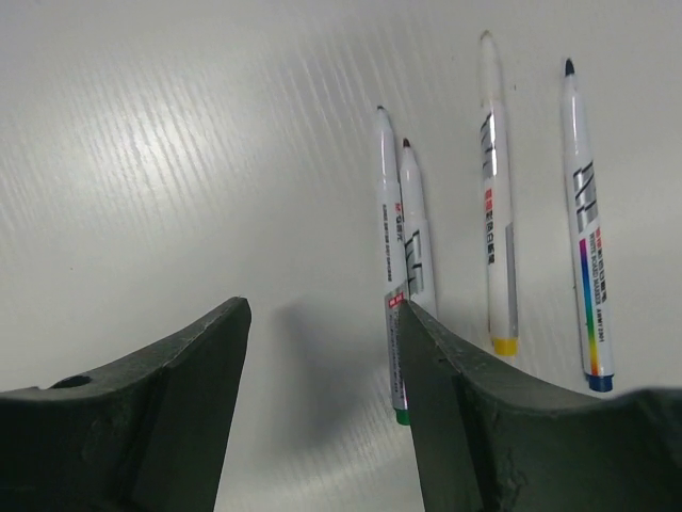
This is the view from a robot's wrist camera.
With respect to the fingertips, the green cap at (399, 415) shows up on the right side of the frame.
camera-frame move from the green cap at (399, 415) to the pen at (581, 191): 0.071 metres right, 0.093 metres up and 0.011 metres back
